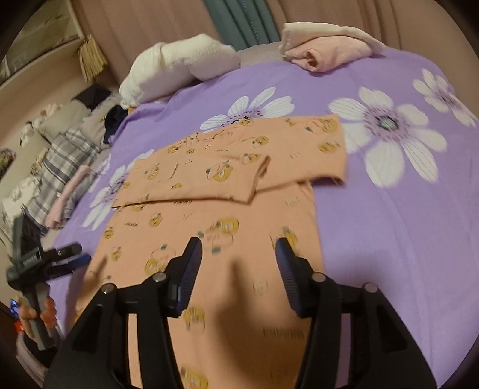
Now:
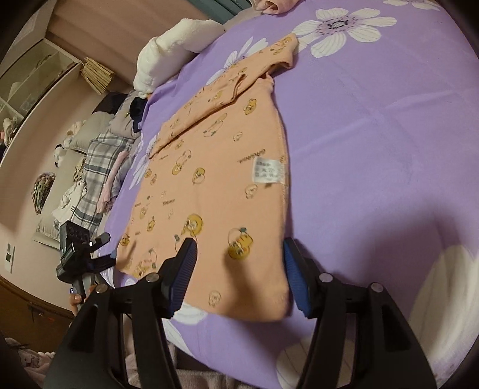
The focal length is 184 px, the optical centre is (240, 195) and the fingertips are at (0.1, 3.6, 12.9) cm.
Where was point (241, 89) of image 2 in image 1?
[263, 184]
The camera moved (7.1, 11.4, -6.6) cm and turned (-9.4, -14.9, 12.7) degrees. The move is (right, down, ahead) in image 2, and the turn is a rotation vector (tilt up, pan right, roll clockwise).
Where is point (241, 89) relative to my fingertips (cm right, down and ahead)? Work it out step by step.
In image 1: (263, 184)
Lens distortion: large, but it mostly cancels out here
Without the rotation = (263, 184) rotated by (9.4, 14.9, -12.7) degrees = (309, 140)
Parallax in x = 309 - 241 = 68 px
Pixels from centre = 309 - 240 = 69 px
Depth = (focal length * move right - pixels from centre * move ahead) / parallax = (184 * 7.1 - 69 * (-6.6)) / 68 = (1306.4 - (-455.4)) / 68 = 1761.8 / 68 = 25.9 cm
Right of the camera ≈ 0.2 cm
Down from the camera ≈ -17.0 cm
From the fingertips = (right, down, depth) - fingertips = (0.2, -17.0, 25.9) - (0.1, 3.6, 12.9) = (0.1, -20.6, 13.0) cm
Between the fingers? no
